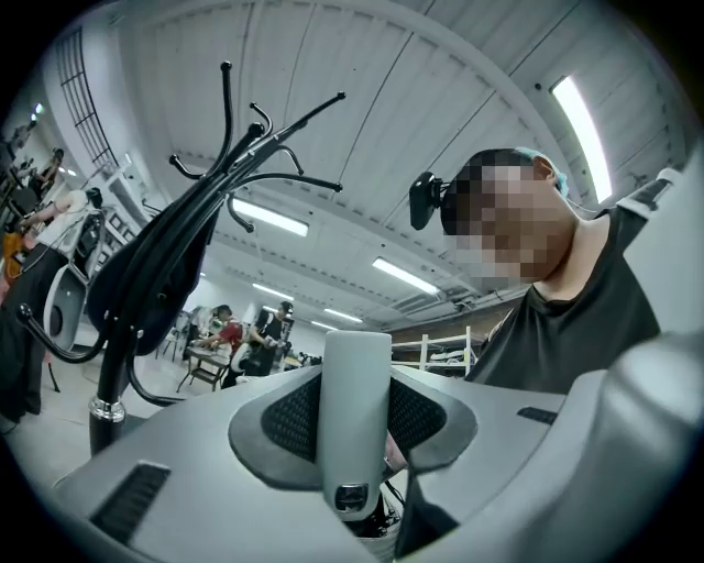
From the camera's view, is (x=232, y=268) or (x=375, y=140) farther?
(x=232, y=268)

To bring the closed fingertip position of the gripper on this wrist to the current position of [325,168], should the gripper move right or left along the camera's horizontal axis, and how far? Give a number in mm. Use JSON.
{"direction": "left", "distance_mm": 273}

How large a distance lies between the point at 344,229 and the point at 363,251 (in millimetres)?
536

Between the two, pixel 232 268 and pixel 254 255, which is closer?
pixel 254 255

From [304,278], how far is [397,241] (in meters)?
2.201

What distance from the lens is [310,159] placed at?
1.462 m

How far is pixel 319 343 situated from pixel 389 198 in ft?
12.911

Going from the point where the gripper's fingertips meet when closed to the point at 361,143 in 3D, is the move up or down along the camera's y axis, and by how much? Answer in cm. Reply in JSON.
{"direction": "up", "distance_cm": 130.1}

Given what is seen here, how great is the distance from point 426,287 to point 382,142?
1.955 meters

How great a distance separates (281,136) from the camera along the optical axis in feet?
0.944

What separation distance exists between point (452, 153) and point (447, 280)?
6.649 ft

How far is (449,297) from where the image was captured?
2.852 meters

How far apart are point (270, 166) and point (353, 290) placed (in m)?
2.724

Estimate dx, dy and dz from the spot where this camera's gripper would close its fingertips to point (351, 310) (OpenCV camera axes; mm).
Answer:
(16, 694, 4215)

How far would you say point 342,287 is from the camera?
3.546 meters

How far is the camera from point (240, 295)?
3.786m

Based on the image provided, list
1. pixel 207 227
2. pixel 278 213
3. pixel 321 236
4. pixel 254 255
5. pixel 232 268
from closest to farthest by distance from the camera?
pixel 207 227 → pixel 278 213 → pixel 321 236 → pixel 254 255 → pixel 232 268

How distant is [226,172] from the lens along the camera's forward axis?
0.193 meters

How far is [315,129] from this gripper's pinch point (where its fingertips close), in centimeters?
182.5

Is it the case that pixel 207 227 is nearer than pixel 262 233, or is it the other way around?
pixel 207 227

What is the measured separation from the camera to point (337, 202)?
189.0 cm

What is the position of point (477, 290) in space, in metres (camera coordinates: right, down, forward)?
(2.143, 0.144, 2.399)

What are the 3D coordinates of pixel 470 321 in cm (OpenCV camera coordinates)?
(225.5, 74.3, 269.8)

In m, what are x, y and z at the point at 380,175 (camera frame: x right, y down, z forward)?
(0.294, -1.068, 1.477)

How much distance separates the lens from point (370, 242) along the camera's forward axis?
7.487 ft

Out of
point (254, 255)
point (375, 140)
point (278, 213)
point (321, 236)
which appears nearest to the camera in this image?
point (375, 140)

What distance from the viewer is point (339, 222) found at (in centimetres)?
208.9
